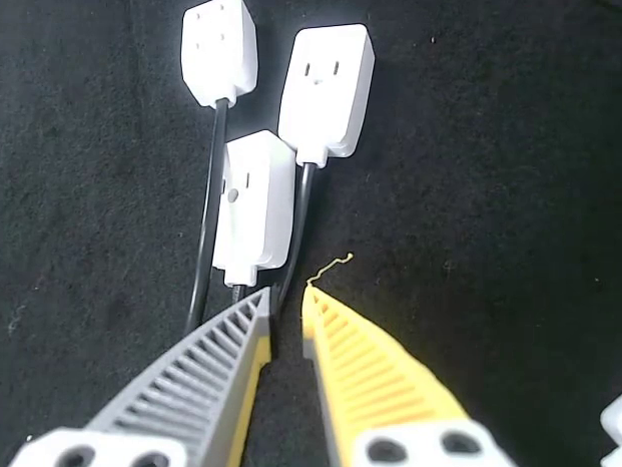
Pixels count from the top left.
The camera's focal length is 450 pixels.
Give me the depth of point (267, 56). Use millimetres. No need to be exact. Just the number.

205

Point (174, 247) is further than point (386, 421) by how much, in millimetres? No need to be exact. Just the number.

97

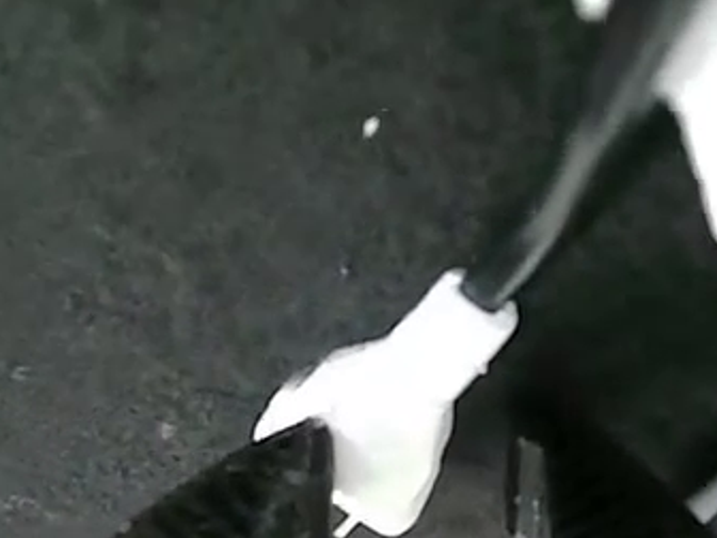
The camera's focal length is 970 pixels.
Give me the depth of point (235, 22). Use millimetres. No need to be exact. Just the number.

89

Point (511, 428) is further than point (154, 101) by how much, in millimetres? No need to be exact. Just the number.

25

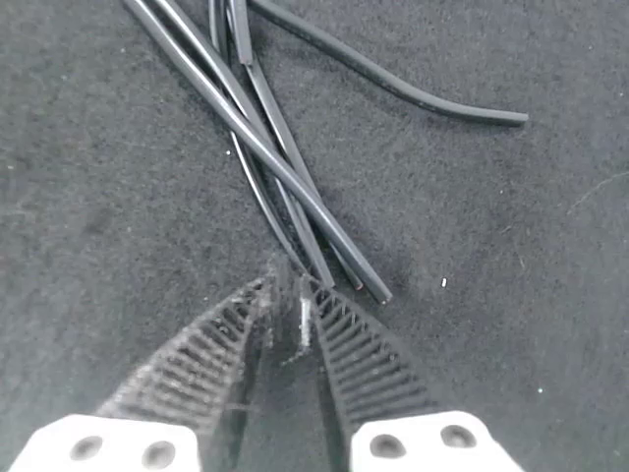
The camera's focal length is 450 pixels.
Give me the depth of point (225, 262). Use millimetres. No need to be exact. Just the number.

129

